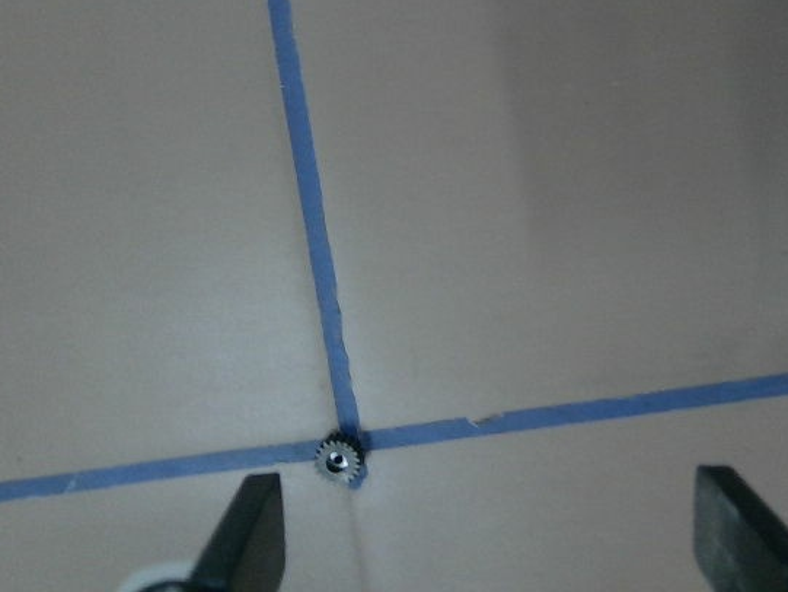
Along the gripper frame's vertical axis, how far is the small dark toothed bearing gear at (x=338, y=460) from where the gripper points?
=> down: 6.1 centimetres
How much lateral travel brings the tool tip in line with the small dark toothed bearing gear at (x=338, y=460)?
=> left: 5.7 centimetres
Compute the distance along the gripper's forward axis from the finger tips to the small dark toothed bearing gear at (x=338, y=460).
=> 15.0 centimetres
